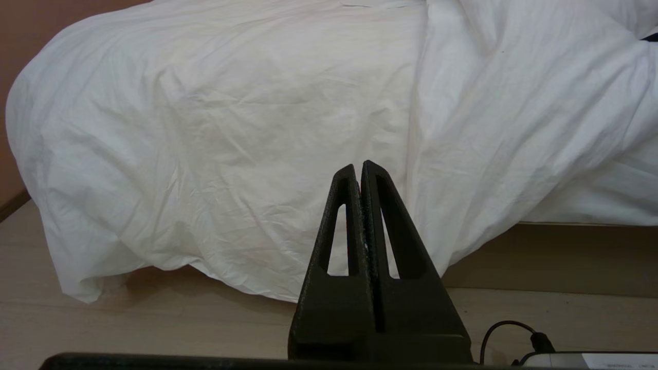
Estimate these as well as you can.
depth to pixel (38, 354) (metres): 0.808
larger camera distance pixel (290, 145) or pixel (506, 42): pixel (290, 145)
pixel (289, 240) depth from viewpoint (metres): 0.555
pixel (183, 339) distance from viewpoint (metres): 0.793
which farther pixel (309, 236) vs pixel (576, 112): pixel (309, 236)
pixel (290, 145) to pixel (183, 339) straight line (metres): 0.588
